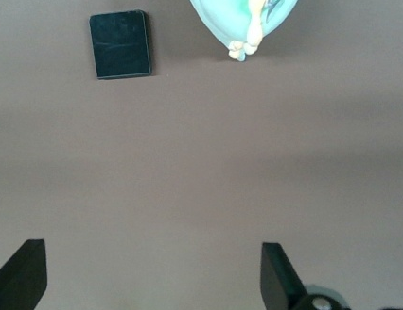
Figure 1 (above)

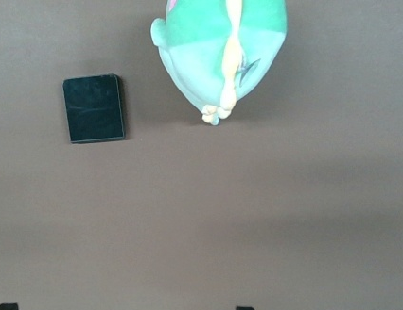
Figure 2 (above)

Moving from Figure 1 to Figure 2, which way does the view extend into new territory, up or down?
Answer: up
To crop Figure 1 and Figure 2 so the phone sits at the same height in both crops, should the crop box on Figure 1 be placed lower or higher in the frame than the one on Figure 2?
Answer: higher
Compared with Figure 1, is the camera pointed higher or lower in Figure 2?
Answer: higher
